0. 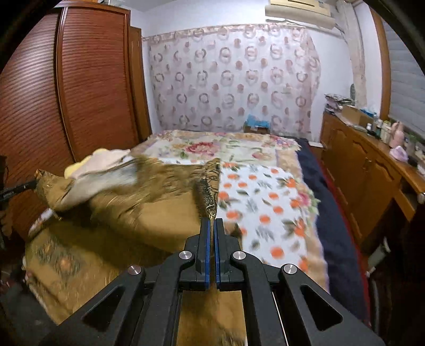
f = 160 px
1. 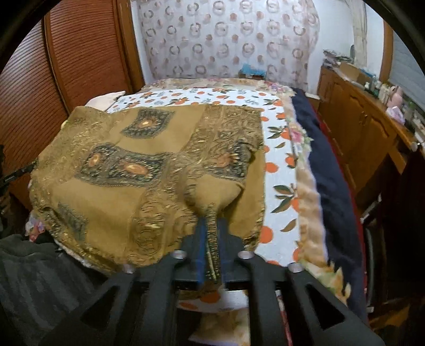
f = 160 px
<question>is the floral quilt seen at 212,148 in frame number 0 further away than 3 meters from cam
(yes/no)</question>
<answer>No</answer>
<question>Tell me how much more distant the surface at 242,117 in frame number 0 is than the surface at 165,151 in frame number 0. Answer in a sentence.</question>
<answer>The depth of the surface at 242,117 in frame number 0 minus the depth of the surface at 165,151 in frame number 0 comes out to 0.84 meters.</answer>
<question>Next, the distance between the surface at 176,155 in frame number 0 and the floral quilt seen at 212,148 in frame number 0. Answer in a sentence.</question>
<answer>distance from the surface at 176,155 in frame number 0 to the floral quilt seen at 212,148 in frame number 0 is roughly 0.26 meters</answer>
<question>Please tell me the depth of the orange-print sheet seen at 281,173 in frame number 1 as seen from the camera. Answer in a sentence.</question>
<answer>Along the camera's viewing axis, the orange-print sheet seen at 281,173 in frame number 1 is 0.21 meters out.</answer>
